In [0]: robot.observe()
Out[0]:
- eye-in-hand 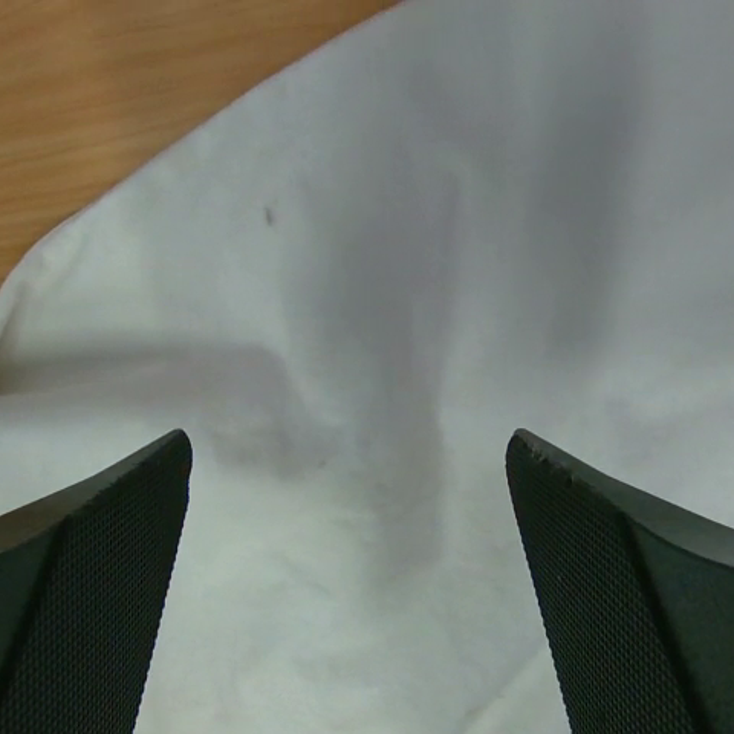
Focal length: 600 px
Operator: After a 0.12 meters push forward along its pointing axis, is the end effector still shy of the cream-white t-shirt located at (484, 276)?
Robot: No.
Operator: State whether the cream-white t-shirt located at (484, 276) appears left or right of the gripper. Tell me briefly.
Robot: Relative to the gripper, the cream-white t-shirt located at (484, 276) is on the right.
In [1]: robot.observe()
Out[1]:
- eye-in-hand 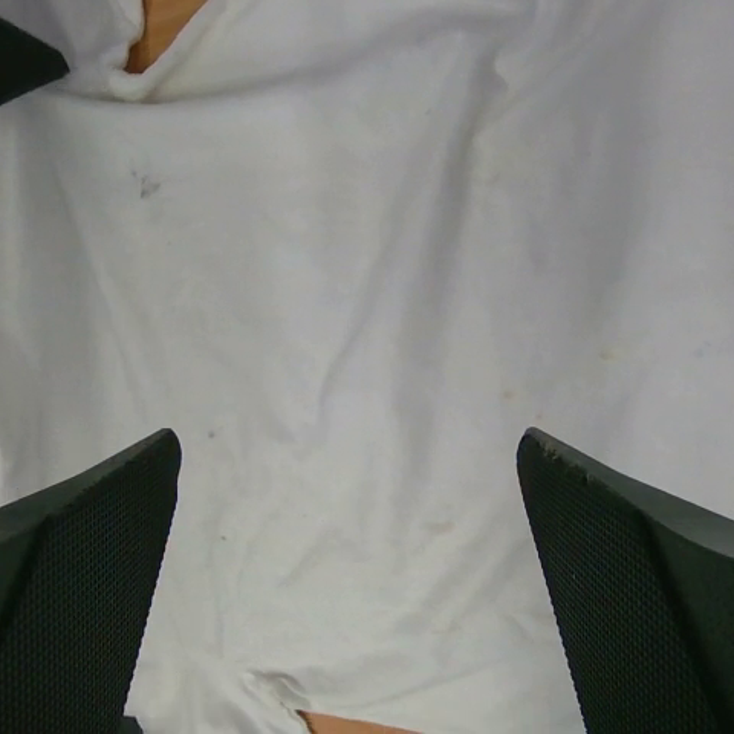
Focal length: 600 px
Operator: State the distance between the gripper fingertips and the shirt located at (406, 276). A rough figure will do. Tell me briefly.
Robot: Distance from the claw tips to the shirt located at (406, 276) is estimated at 0.17 meters.
